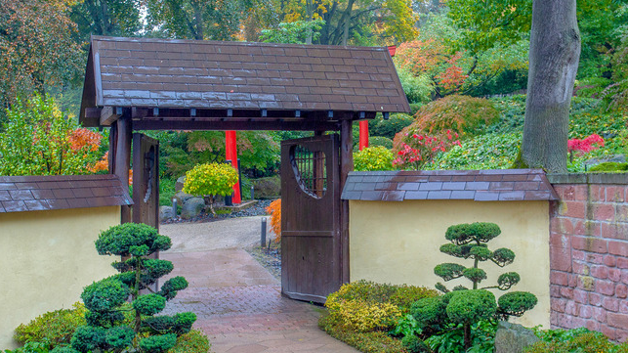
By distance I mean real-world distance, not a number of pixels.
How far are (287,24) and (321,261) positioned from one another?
1558 centimetres

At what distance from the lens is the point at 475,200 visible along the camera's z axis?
6.49 m

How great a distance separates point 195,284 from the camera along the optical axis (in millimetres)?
9912

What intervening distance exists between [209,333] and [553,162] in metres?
4.58

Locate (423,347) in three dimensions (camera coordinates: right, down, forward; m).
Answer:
(1.05, 1.64, 5.69)

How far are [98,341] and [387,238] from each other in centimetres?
372

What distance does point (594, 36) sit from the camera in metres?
13.8

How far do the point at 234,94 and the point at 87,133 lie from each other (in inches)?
334

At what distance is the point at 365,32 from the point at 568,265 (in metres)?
27.2

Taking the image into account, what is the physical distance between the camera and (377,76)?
25.4ft

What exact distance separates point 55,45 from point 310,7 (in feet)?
46.1

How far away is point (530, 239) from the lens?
6.20 m

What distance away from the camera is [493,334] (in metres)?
5.60

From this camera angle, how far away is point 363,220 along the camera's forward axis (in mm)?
7609

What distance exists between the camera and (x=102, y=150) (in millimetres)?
19511

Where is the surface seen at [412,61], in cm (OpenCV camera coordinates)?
(368, -430, 2198)

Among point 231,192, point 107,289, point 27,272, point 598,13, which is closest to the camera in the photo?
point 107,289

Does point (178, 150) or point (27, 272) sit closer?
point (27, 272)

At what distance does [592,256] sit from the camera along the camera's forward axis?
5468 mm

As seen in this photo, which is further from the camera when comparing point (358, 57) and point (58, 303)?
point (358, 57)

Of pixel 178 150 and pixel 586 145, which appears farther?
pixel 178 150

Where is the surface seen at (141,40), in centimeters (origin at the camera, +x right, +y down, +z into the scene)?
(-213, -168, 738)

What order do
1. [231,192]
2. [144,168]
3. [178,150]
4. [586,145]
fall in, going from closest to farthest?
1. [144,168]
2. [586,145]
3. [231,192]
4. [178,150]
